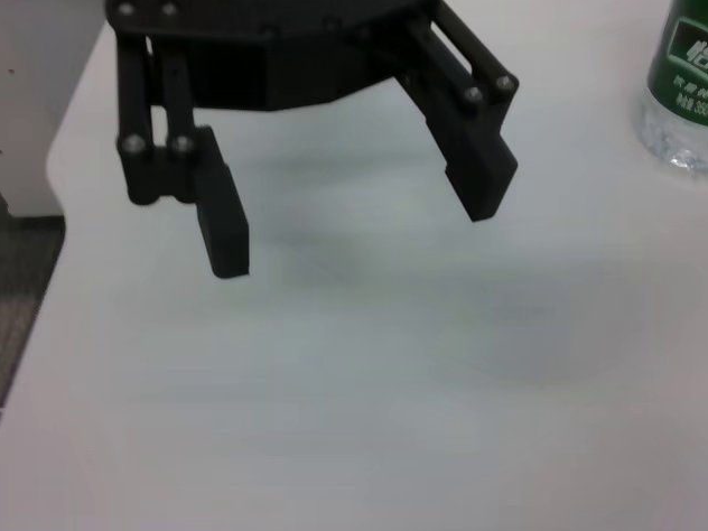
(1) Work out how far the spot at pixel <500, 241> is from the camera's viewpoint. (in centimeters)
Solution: 28.5 centimeters
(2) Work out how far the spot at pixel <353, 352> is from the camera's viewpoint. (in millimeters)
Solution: 253 millimeters
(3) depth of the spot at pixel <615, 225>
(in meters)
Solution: 0.287 meters
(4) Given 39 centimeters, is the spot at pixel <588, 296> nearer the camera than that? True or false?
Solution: true
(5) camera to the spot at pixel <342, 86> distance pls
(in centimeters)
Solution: 20.1 centimeters
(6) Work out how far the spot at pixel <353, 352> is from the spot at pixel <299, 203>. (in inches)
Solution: 3.4 inches
